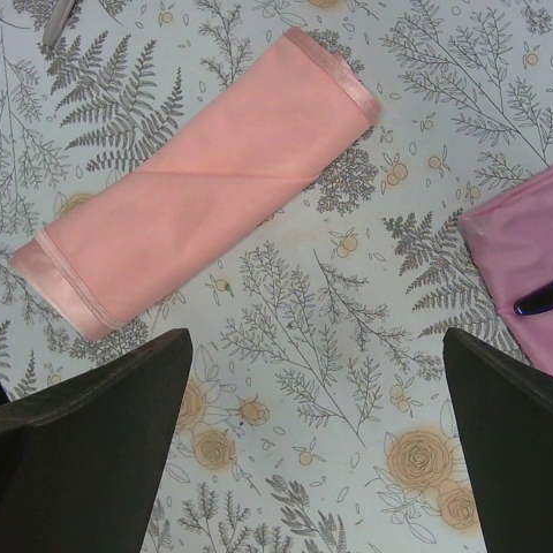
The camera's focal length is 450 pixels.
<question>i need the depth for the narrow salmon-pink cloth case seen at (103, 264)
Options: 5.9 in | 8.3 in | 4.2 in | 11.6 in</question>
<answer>11.6 in</answer>
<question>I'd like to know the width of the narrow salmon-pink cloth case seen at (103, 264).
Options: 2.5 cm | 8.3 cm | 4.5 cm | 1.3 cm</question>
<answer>8.3 cm</answer>
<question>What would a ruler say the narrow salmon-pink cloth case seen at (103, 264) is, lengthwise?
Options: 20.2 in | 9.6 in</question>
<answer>9.6 in</answer>
